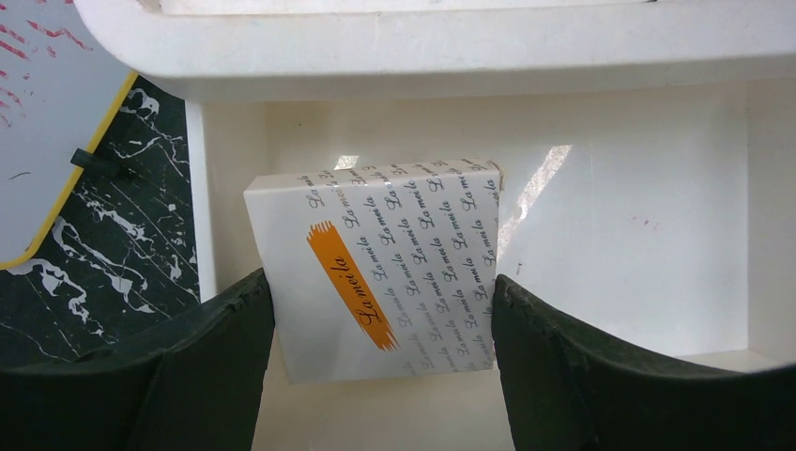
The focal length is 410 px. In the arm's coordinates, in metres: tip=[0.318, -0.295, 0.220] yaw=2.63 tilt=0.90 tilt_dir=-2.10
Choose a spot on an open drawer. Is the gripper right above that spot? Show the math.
Open drawer: pixel (638, 244)
Where the gripper would land: (384, 277)
Offset right in the picture ≈ 0.122 m
Offset up in the picture ≈ 0.012 m
Picture right, in the arm's axes = (cos(yaw), sin(yaw)) = (cos(2.63), sin(2.63)) = (-0.872, 0.490)
Picture up, in the arm's axes = (-sin(yaw), cos(yaw)) = (-0.490, -0.872)
Move = offset right × picture right + offset up × picture up = 0.122 × (-0.872, 0.490) + 0.012 × (-0.490, -0.872) = (-0.112, 0.049) m
New position = tip + move = (0.318, -0.295) + (-0.112, 0.049) = (0.206, -0.246) m
Distance to move = √((-0.112)² + 0.049²) = 0.122 m
Lined up (within 0.02 m)? 0.122 ≥ 0.02, so no
